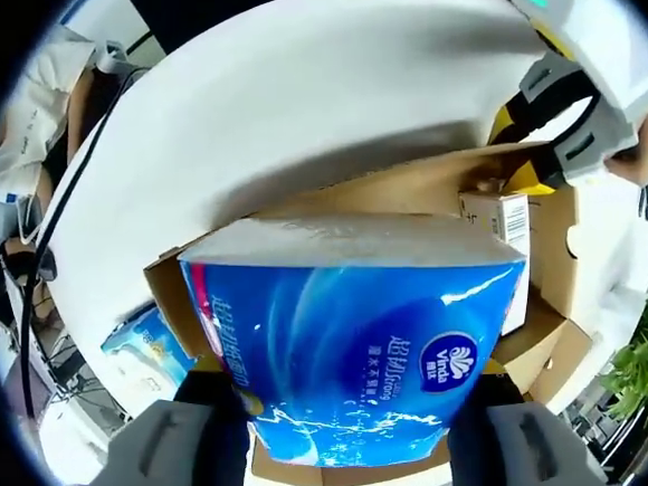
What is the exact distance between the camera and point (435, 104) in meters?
0.166

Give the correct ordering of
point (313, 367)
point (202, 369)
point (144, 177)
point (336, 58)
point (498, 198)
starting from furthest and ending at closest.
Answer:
point (144, 177)
point (336, 58)
point (498, 198)
point (202, 369)
point (313, 367)

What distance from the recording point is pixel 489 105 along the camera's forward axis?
0.162 metres

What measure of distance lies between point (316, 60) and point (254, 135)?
8.6 cm

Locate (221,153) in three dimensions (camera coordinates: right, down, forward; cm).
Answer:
(-8.8, -7.6, 17.8)

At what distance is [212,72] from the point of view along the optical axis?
159 mm

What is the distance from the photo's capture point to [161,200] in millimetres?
186

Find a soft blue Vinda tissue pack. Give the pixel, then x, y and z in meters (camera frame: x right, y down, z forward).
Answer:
[354, 340], at (0.007, 0.023, 0.052)

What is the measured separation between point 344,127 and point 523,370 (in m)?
0.272

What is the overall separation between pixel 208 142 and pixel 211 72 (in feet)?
0.242

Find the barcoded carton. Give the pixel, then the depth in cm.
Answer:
[511, 225], 12.3 cm

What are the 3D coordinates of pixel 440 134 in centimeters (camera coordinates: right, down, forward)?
(10.1, -9.6, 17.3)

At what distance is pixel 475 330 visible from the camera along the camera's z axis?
0.050 m

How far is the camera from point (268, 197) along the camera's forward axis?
187mm

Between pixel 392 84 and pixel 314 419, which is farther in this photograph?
pixel 392 84

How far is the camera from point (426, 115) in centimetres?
16.9

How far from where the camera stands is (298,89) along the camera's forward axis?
16.6 cm

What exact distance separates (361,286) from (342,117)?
0.543 ft

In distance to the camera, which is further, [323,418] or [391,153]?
[391,153]
